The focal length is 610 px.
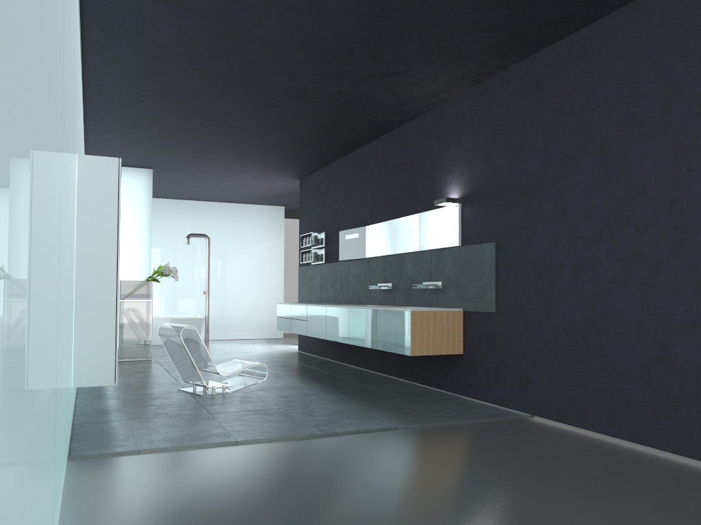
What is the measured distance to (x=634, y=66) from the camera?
5189mm

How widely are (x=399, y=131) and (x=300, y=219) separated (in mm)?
4740

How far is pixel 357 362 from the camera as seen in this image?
10.4 m

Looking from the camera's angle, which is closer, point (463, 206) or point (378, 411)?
point (378, 411)

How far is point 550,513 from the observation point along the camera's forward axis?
139 inches

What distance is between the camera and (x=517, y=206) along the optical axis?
6576 millimetres

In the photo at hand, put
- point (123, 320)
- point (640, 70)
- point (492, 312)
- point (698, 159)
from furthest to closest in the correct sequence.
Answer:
point (123, 320), point (492, 312), point (640, 70), point (698, 159)

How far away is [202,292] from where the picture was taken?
645 inches

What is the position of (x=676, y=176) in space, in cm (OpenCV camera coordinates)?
(258, -79, 480)

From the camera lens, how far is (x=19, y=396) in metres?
1.28

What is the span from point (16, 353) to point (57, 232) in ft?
5.25

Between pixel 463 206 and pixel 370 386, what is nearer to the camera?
pixel 463 206

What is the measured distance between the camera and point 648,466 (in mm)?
4515

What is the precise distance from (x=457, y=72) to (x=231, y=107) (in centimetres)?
313

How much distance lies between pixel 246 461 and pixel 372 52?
426 centimetres

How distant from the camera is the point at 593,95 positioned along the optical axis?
18.4 feet

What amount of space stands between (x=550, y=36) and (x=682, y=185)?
6.95 ft

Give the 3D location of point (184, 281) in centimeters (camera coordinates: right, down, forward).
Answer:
(-443, 17, 1619)

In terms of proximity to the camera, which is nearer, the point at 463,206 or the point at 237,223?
the point at 463,206

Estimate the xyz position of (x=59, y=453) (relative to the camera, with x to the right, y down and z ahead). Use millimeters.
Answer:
(-1578, 967, 3295)

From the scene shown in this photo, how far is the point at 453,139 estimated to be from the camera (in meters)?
7.77

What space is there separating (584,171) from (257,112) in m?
4.64

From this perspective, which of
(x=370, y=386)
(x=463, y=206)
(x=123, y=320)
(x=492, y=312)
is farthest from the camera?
(x=123, y=320)
